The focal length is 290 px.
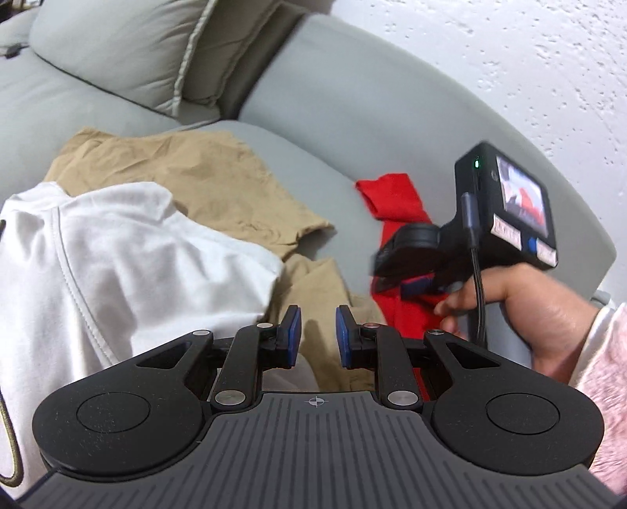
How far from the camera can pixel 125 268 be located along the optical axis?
0.127m

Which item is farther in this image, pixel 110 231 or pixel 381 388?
pixel 110 231

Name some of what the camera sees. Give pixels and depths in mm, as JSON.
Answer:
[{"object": "white garment", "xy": [118, 266], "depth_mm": 124}, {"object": "red garment", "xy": [396, 200], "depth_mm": 441}]

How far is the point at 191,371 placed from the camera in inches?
2.80

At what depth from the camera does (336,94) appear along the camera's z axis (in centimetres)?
47.8

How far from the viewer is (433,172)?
1.561ft

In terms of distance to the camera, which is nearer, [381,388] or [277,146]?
[381,388]

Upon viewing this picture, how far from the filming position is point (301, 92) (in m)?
0.490

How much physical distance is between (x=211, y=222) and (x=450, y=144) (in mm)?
420

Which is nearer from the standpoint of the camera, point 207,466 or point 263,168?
point 207,466

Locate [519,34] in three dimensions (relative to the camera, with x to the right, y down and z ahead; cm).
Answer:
(41.0, -44.9, 37.8)

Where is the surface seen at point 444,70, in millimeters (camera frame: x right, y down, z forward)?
(258, -378, 498)

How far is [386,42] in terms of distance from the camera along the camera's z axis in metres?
0.450

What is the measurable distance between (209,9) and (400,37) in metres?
0.395

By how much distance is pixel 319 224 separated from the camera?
1.034 ft

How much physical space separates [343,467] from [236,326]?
0.395 ft

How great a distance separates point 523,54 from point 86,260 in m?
0.737

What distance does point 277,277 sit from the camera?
0.627ft
